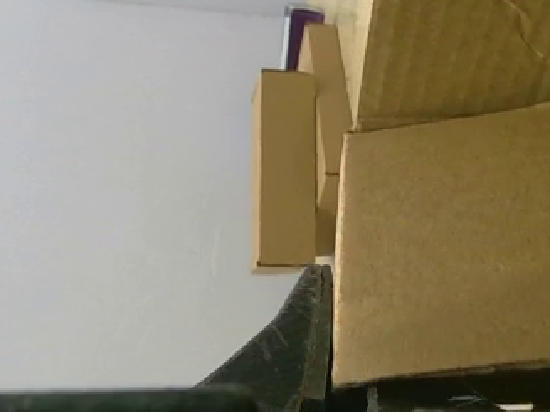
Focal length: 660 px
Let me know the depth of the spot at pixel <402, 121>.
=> 0.112 m
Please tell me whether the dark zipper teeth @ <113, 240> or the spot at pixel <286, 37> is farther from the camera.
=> can't see any dark zipper teeth
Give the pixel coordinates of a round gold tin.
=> not visible
